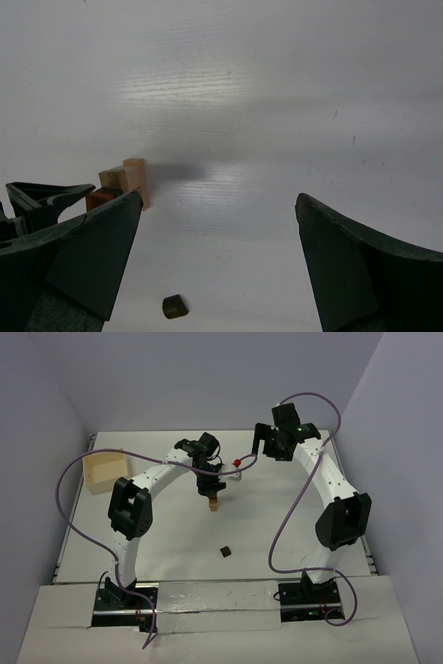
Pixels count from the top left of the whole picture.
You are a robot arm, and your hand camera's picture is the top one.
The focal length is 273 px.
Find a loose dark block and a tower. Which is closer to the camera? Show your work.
Loose dark block: pixel (175, 305), depth ~ 42.2 cm
Tower: pixel (125, 178), depth ~ 34.1 cm
Depths: 34.1 < 42.2
Closer: tower
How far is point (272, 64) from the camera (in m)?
0.315
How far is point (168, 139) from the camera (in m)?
0.369
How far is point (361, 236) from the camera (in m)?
0.086
